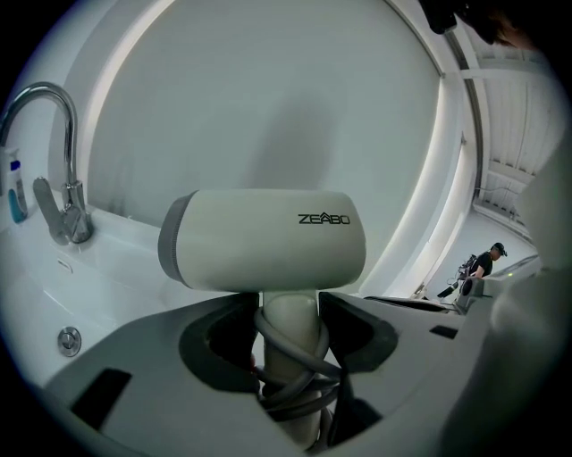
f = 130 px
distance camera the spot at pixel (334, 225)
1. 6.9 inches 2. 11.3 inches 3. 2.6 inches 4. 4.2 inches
3
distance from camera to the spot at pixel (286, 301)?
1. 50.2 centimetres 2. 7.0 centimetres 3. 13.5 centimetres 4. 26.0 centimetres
2
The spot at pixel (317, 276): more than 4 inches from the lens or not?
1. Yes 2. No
2
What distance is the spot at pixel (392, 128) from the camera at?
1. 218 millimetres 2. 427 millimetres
2
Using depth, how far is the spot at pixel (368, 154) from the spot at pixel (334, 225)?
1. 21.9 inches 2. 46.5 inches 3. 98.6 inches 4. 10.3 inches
1
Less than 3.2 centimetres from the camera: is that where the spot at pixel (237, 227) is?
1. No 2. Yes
1
